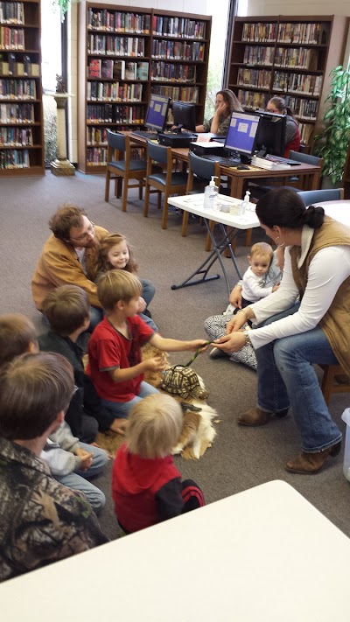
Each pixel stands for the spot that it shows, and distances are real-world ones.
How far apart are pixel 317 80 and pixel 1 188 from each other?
3.96m

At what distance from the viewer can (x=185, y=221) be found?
523 centimetres

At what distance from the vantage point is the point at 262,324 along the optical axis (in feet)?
8.23

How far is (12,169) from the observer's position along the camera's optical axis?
23.2ft

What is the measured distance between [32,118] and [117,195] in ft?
5.40

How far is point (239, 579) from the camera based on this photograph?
966 mm

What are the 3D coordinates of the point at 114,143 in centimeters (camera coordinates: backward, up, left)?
(-588, 177, 64)

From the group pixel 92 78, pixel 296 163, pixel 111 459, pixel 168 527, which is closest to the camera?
pixel 168 527

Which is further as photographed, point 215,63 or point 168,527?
point 215,63

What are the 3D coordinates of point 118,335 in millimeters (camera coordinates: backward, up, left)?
(-2275, -100, 230)

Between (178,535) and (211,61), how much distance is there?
817 centimetres

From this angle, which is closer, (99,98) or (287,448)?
(287,448)

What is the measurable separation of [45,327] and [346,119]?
15.0ft

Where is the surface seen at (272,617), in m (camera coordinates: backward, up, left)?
(-0.90, -0.49, -0.16)

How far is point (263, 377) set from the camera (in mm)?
2492

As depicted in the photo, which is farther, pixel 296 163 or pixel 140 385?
pixel 296 163

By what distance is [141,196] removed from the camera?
649 cm

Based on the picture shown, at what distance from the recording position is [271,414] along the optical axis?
2615 millimetres

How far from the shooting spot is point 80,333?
93.9 inches

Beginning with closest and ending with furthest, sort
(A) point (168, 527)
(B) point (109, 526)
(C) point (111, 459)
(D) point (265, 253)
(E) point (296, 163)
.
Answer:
(A) point (168, 527) → (B) point (109, 526) → (C) point (111, 459) → (D) point (265, 253) → (E) point (296, 163)

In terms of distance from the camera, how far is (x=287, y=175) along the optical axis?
496cm

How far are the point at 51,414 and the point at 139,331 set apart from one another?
1166mm

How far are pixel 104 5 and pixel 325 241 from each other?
5975 mm
